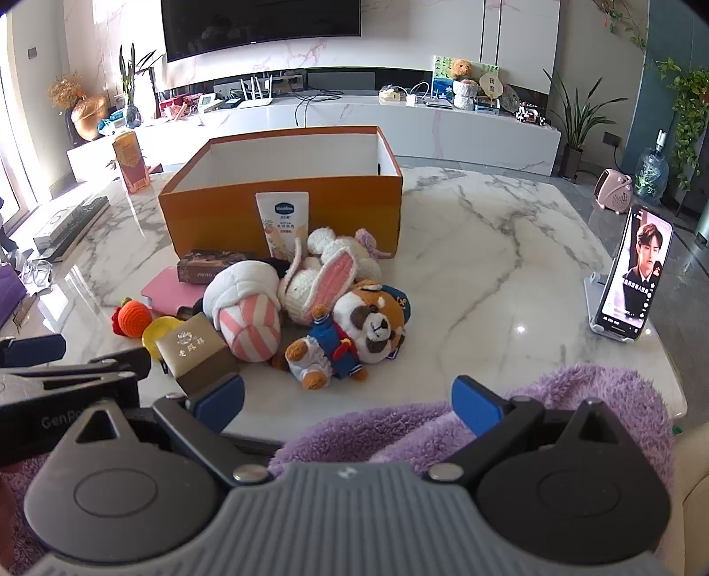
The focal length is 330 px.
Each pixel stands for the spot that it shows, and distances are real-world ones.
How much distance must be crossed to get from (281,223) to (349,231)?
0.086m

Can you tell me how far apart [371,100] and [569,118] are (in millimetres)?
1237

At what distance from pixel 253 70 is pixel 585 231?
6.678 ft

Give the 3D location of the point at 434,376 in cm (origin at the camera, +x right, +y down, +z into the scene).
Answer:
(8.5, 7.9, 32.6)

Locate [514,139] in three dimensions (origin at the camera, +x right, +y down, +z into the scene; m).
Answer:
(0.940, -0.925, 1.588)

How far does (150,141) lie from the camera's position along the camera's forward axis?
5.713ft

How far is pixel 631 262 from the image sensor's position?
0.969 feet

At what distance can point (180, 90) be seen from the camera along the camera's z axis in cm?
173.7

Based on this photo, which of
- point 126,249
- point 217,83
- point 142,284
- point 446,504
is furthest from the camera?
point 217,83

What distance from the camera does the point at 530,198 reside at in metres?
0.603

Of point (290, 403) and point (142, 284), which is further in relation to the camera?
point (142, 284)

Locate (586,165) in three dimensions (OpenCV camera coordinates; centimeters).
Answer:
(168.7, -96.2, 179.4)

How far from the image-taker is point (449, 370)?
33.0cm

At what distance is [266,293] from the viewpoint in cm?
31.5

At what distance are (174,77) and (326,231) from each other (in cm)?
228.0

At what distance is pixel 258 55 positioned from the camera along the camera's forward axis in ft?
5.179

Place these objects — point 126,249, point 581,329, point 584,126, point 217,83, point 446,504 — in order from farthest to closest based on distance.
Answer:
point 217,83, point 584,126, point 126,249, point 581,329, point 446,504

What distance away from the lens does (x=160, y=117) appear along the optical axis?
5.881ft

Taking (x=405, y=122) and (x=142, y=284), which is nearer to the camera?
(x=142, y=284)

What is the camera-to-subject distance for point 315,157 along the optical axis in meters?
0.541

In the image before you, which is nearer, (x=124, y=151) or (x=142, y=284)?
(x=142, y=284)

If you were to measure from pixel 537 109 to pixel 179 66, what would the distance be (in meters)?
2.336

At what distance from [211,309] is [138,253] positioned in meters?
0.281
